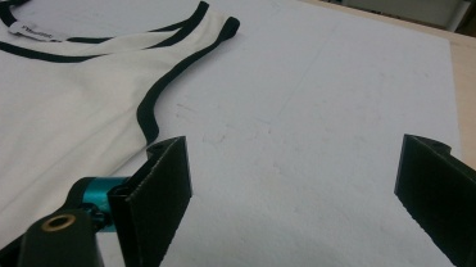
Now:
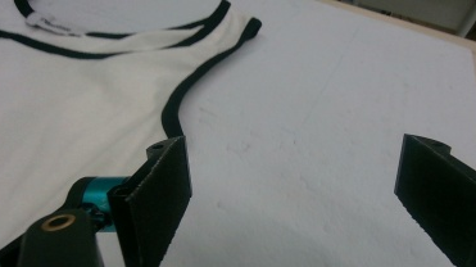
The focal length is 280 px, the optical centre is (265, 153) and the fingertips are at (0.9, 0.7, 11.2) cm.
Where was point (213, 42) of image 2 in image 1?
[191, 41]
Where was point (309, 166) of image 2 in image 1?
[283, 153]
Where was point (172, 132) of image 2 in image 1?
[148, 127]
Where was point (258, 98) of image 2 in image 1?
[235, 92]
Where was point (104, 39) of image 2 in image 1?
[84, 43]
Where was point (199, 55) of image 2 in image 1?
[177, 54]
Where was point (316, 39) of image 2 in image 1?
[294, 35]
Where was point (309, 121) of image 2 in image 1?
[285, 111]
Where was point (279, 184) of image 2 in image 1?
[252, 171]
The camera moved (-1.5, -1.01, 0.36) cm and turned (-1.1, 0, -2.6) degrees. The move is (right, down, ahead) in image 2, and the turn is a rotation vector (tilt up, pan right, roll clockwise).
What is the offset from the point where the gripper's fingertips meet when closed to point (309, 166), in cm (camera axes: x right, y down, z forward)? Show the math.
Match in image 1: (283, 153)
Lens distortion: small
With the camera's turn undone = (283, 153) rotated by (1.1, 0, 2.6) degrees = (283, 148)
Shift in x = 283 - 309 = -26 px
Pixels from centre = 283 - 265 = 18 px
Depth = (focal length * move right - pixels from centre * move ahead) / shift = (280 * (-1.5) - 18 * 0.36) / (-26) = (-420 - 6.48) / (-26) = -426.48 / (-26) = 16.4 cm
Right of the camera = (x - centre x) * depth / focal length = (309 - 265) * 16.4 / 280 = 2.6 cm
Down from the camera = (y - centre y) * depth / focal length = (166 - 153) * 16.4 / 280 = 0.8 cm
From the fingertips = (right, down, depth) - fingertips = (2.6, 0.8, 16.4) - (0.9, 0.7, 11.2) = (1.7, 0.1, 5.2) cm
Between the fingers? no
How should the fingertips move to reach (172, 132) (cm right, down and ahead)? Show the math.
Match in image 1: (148, 127)
Lens distortion: small
With the camera's turn undone = (148, 127) rotated by (1.1, 0, 2.6) degrees = (149, 116)
Shift in x = 149 - 172 = -23 px
Pixels from centre = 149 - 265 = -116 px
Depth = (focal length * move right - pixels from centre * move ahead) / shift = (280 * (-1.5) - (-116) * 0.36) / (-23) = (-420 - (-41.76)) / (-23) = -378.24 / (-23) = 16.4 cm
Right of the camera = (x - centre x) * depth / focal length = (172 - 265) * 16.4 / 280 = -5.4 cm
Down from the camera = (y - centre y) * depth / focal length = (132 - 153) * 16.4 / 280 = -1.2 cm
From the fingertips = (right, down, depth) - fingertips = (-5.4, -1.2, 16.4) - (0.9, 0.7, 11.2) = (-6.3, -1.9, 5.2) cm
Between the fingers? no
